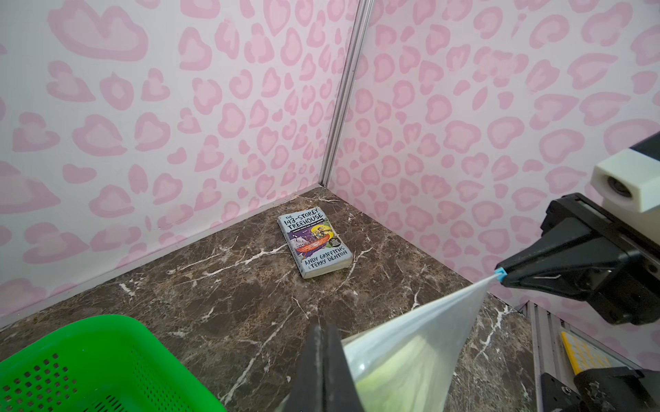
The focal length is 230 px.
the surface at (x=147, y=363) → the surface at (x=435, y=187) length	29.3 inches
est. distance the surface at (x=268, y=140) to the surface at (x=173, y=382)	20.3 inches
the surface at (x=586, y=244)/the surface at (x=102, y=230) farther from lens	The surface at (x=102, y=230)
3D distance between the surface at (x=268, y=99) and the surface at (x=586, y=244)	23.2 inches
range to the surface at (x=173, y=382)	10.2 inches
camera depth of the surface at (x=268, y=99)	22.6 inches
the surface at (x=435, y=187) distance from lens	28.0 inches
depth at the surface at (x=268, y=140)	24.9 inches
